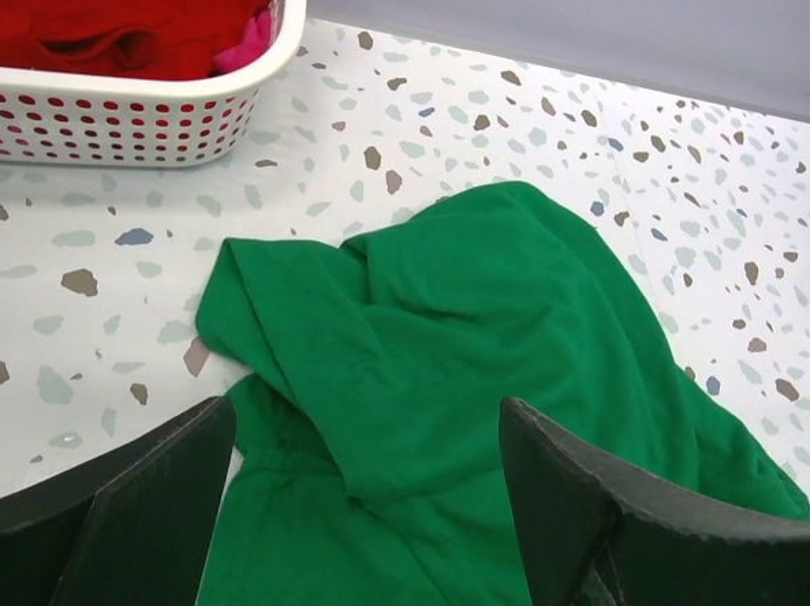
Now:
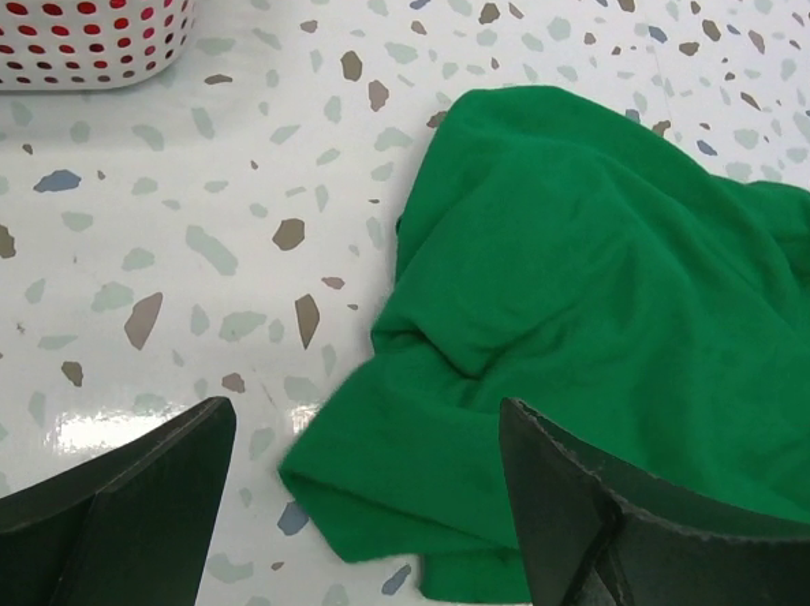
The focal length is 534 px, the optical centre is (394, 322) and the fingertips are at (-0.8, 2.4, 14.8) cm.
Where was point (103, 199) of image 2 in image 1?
[170, 253]
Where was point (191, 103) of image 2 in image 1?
[244, 180]
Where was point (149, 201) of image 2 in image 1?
[207, 256]
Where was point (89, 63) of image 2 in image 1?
[174, 147]
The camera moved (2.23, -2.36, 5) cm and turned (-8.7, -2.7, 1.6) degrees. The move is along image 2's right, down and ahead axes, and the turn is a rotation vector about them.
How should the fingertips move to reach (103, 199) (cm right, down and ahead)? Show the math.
Same point in image 1: (170, 253)
Lens distortion: small
Without the rotation = (170, 253) rotated by (8.7, 2.7, -1.6) degrees = (190, 176)
Disparity in x = 190 - 103 = 87 px
Pixels from centre = 190 - 394 = -204 px
Depth = (focal length × move right - pixels from centre × move ahead) / disparity = (534 × 2.23 - (-204) × 5) / 87 = (1190.82 - (-1020)) / 87 = 2210.82 / 87 = 25.4 cm
Right of the camera ≈ -14.0 cm
Down from the camera ≈ -5.9 cm
From the fingertips = (right, down, depth) - fingertips = (-14.0, -5.9, 25.4) - (-0.8, 2.4, 14.8) = (-13.2, -8.3, 10.6) cm
Is that point where the fingertips would close? no
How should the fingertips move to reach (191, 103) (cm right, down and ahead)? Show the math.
Same point in image 1: (244, 180)
Lens distortion: small
Without the rotation = (244, 180) rotated by (8.7, 2.7, -1.6) degrees = (258, 95)
Disparity in x = 258 - 191 = 67 px
Pixels from centre = 258 - 394 = -136 px
Depth = (focal length × move right - pixels from centre × move ahead) / disparity = (534 × 2.23 - (-136) × 5) / 67 = (1190.82 - (-680)) / 67 = 1870.82 / 67 = 27.9 cm
Right of the camera ≈ -10.7 cm
Down from the camera ≈ -11.6 cm
From the fingertips = (right, down, depth) - fingertips = (-10.7, -11.6, 27.9) - (-0.8, 2.4, 14.8) = (-9.9, -14.0, 13.1) cm
Is that point where the fingertips would close? no
